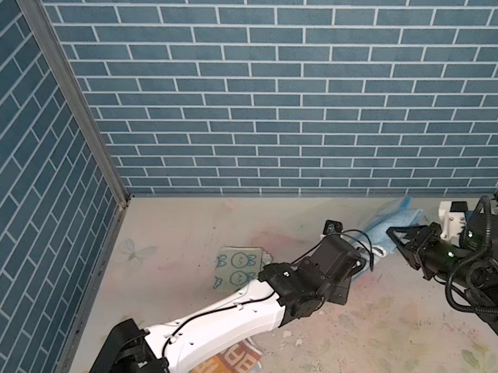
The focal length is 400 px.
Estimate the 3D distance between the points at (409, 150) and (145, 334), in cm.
90.8
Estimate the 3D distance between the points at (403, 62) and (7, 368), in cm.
106.4
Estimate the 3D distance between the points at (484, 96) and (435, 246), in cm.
56.7
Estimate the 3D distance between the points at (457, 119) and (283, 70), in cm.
48.0
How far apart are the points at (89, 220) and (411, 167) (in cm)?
93.0
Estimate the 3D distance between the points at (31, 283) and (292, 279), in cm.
61.5
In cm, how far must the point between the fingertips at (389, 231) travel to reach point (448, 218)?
10.9
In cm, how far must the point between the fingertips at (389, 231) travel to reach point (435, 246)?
11.3
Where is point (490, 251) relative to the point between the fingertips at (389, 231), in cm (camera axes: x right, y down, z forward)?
9.7, 2.9, -19.9
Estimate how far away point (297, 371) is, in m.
0.89
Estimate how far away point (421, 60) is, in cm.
94.2
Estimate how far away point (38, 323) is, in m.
0.87
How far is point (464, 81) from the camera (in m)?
0.99
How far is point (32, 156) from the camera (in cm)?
85.3
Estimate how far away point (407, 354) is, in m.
0.92
